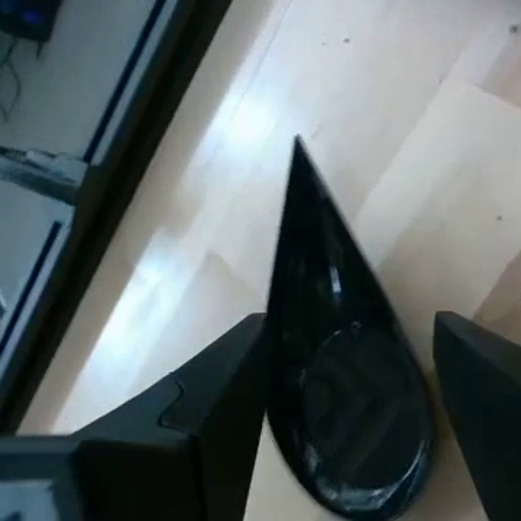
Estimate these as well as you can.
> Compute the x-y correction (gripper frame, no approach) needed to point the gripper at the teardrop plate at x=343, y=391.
Left by 0.3 centimeters, down by 2.2 centimeters.
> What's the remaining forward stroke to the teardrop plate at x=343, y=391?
0.9 centimeters.
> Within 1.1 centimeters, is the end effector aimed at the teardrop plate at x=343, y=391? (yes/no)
No.
